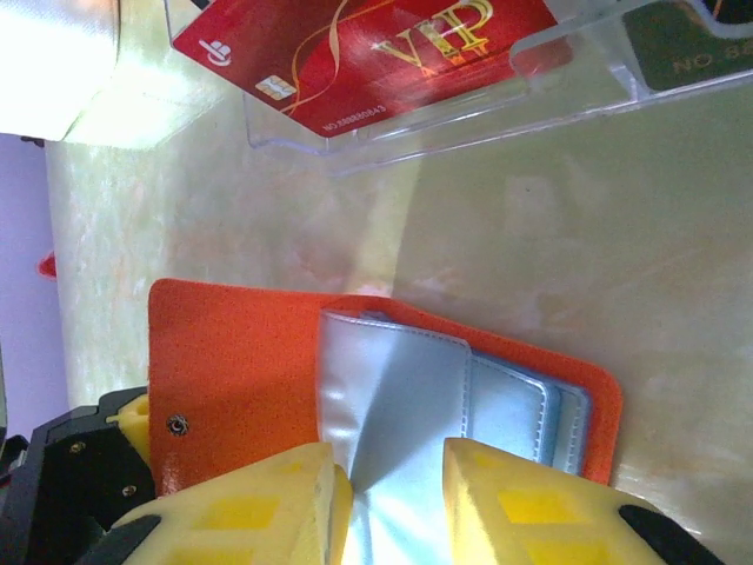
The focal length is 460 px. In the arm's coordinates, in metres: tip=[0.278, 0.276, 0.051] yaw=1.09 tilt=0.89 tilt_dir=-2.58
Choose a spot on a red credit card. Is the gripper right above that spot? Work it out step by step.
Red credit card: pixel (344, 65)
Where the gripper would land: (472, 427)
Offset right in the image ≈ -0.022 m
Offset up in the image ≈ 0.090 m
Image right, in the arm's axes = (cos(yaw), sin(yaw)) = (cos(1.09), sin(1.09)) = (0.462, 0.887)
Image up, in the arm's axes = (-sin(yaw), cos(yaw)) = (-0.887, 0.462)
Move = offset right · image right + offset up · image up = -0.022 · (0.462, 0.887) + 0.090 · (-0.887, 0.462) = (-0.090, 0.022) m
Goal = tip + move = (0.278, 0.276) + (-0.090, 0.022) = (0.188, 0.298) m
Length of the move = √((-0.090)² + 0.022²) = 0.093 m
Lined up (within 0.02 m)? 0.093 ≥ 0.02, so no
